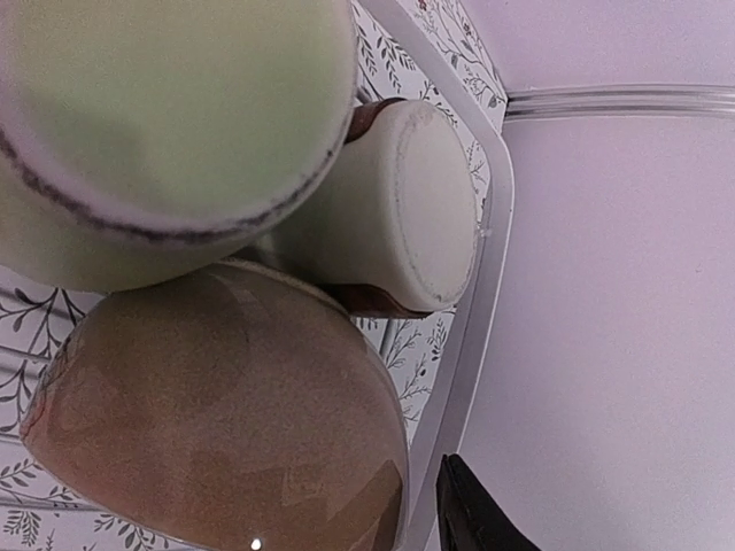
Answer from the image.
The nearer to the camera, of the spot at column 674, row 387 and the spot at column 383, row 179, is the spot at column 383, row 179.
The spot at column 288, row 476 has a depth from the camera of 66 mm.
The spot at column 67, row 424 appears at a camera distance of 57 mm.
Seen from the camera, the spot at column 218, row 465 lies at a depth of 61 mm.
